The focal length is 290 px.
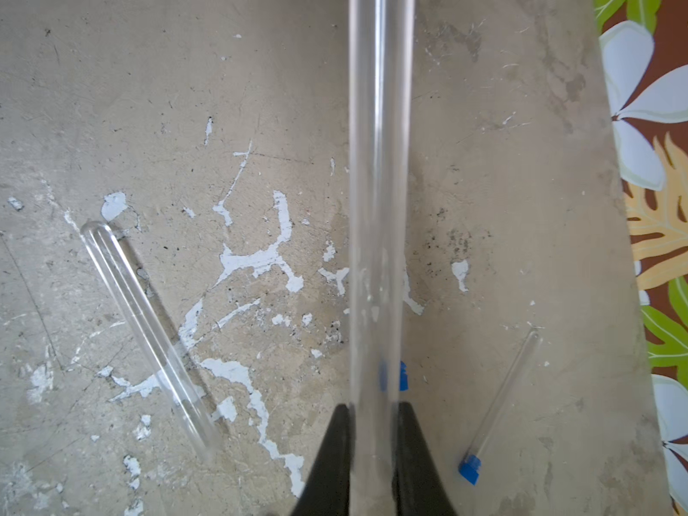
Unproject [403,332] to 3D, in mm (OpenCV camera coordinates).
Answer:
(54, 61, 255)

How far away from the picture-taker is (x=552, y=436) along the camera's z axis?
32.1cm

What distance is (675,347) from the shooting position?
39.3 centimetres

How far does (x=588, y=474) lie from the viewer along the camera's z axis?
0.345 m

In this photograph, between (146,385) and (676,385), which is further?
(676,385)

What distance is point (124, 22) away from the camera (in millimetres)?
191

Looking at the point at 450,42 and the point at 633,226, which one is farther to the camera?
the point at 633,226

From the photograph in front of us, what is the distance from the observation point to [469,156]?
0.284 m

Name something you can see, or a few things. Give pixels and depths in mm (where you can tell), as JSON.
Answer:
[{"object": "blue stopper", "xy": [468, 469], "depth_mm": 264}, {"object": "tiny bright-blue loose stopper", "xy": [402, 375]}]

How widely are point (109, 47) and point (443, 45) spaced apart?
266 millimetres

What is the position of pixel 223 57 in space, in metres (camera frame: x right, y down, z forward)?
(-0.083, -0.131, 0.210)

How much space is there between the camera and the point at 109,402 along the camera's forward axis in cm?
18.6

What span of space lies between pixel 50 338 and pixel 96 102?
130mm

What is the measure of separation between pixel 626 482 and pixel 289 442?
0.493 m

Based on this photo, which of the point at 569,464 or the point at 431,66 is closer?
the point at 431,66

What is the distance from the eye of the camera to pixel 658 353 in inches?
16.26

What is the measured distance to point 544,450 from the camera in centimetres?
31.5

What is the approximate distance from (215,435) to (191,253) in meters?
0.116
